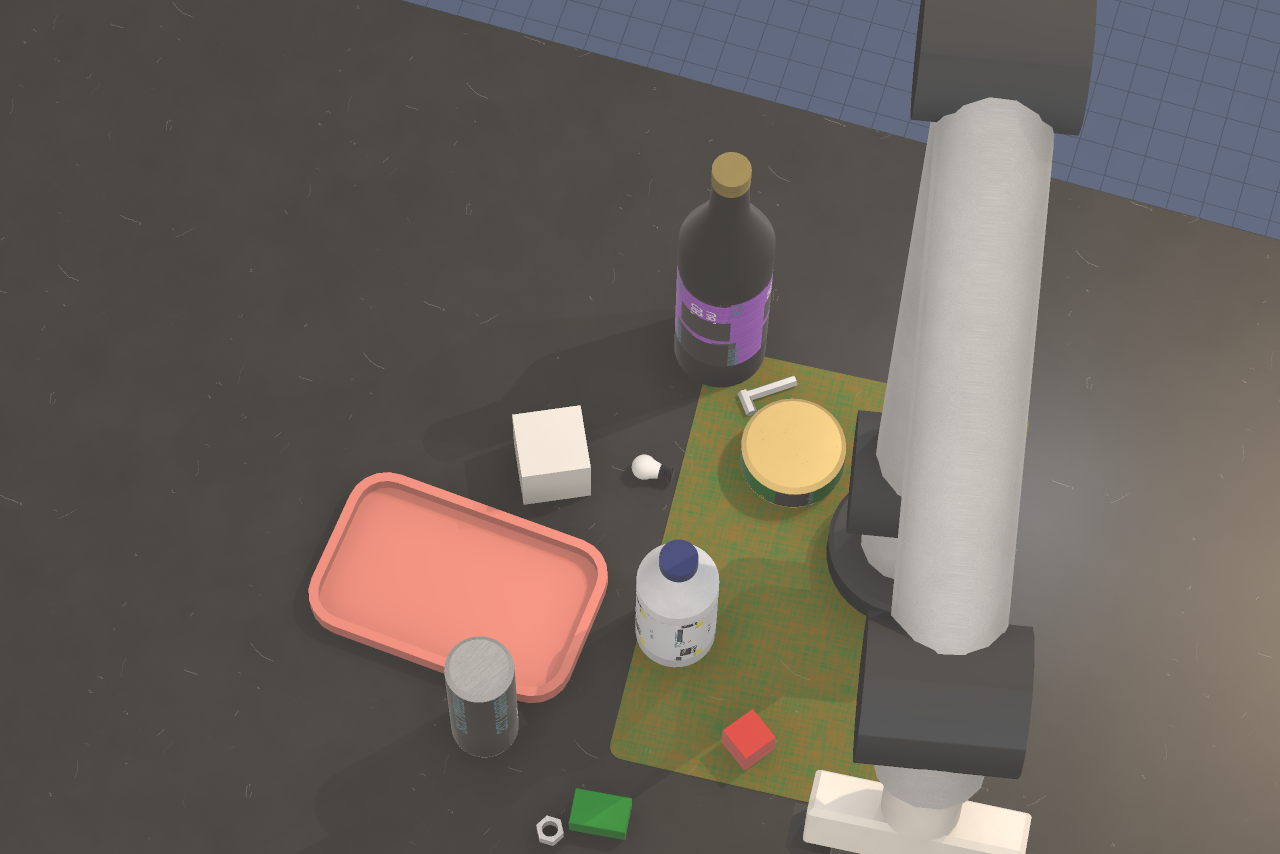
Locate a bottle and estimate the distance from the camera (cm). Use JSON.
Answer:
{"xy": [676, 603], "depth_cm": 256.6}

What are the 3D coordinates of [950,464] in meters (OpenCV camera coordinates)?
(0.188, 0.023, 2.027)

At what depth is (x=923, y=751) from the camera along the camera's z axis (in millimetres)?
2041

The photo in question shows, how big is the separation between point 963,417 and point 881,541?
0.60 meters

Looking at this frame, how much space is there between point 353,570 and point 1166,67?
4.367 feet

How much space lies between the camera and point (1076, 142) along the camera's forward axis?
359.5 cm

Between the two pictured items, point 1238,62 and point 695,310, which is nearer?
point 695,310

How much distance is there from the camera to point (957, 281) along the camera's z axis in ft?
6.63

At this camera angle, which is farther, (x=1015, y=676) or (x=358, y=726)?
(x=358, y=726)

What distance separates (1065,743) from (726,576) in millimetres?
301

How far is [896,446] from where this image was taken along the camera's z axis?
246.6 cm

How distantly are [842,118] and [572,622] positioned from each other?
1079 millimetres

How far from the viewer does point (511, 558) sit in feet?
8.87

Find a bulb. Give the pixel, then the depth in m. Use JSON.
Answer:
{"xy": [651, 469], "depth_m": 2.723}

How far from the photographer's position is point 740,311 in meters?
2.65

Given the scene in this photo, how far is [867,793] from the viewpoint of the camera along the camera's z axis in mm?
2169

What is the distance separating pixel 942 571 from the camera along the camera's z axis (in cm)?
203.2

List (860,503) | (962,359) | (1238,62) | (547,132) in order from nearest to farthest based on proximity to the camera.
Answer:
1. (962,359)
2. (860,503)
3. (547,132)
4. (1238,62)

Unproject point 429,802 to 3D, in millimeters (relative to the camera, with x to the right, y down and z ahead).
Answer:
(-164, 293, 2622)
